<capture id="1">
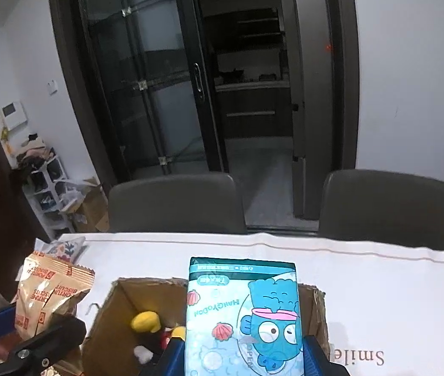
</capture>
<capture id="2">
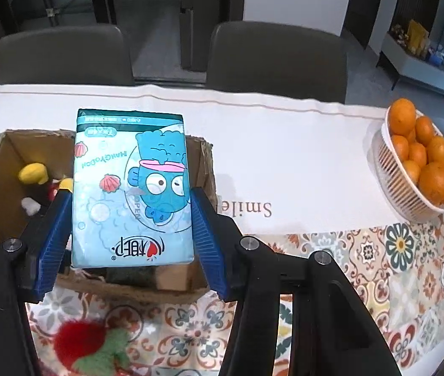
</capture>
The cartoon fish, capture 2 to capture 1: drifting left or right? Right.
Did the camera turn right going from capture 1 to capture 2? Yes.
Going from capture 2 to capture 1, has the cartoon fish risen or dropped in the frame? Dropped.
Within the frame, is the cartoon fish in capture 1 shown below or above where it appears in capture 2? Below.
